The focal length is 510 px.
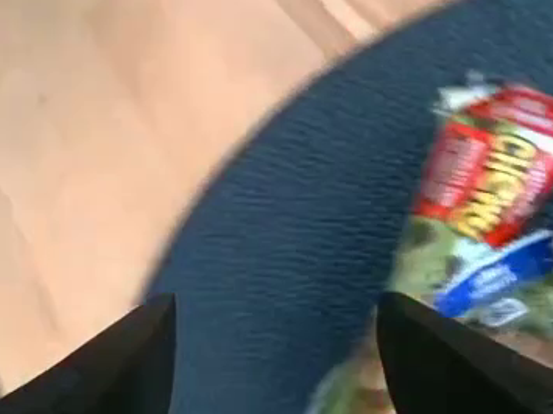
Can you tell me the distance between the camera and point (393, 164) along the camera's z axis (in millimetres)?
178

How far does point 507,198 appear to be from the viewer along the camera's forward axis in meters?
0.15

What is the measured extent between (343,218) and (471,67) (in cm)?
6.5

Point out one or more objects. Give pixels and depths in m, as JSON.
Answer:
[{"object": "red bar", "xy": [500, 154], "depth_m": 0.151}]

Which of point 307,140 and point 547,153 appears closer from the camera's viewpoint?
point 547,153

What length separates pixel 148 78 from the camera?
22.9 cm

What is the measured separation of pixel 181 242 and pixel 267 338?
5.3 cm

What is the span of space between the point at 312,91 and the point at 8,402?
159mm

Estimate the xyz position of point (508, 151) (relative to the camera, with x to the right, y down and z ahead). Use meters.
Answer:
(0.066, -0.016, 0.151)

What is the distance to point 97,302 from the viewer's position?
21.9 cm

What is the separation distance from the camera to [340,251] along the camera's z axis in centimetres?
17.9

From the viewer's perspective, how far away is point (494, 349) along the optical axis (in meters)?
0.08

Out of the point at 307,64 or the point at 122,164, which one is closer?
the point at 307,64

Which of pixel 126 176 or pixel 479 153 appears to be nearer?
pixel 479 153

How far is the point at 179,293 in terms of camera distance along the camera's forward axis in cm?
19.9

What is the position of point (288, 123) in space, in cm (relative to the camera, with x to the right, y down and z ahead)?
(0.4, -3.2, 19.5)

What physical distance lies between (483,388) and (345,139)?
0.415 ft

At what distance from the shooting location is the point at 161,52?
229 millimetres
